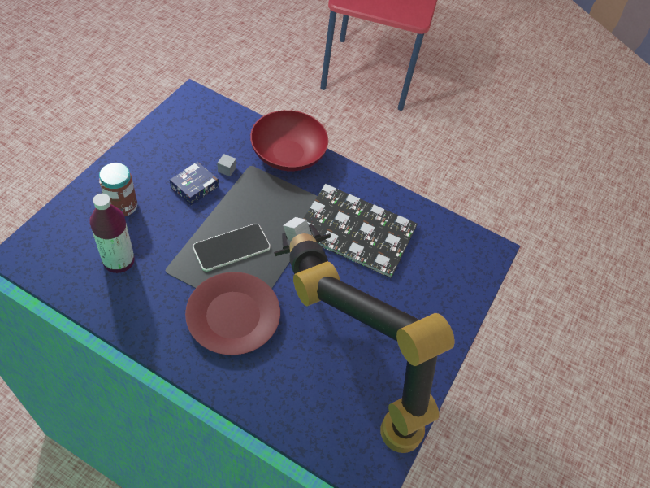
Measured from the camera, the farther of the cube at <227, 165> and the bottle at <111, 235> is the cube.
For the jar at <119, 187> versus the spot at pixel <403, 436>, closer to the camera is the spot at pixel <403, 436>.
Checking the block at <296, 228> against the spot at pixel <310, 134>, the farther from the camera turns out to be the spot at pixel <310, 134>.
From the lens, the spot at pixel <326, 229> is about 1.5 meters away.
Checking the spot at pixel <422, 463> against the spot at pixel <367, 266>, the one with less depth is the spot at pixel <367, 266>.
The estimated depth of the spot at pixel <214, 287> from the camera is 1.3 meters.
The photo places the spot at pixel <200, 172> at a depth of 1.5 meters.
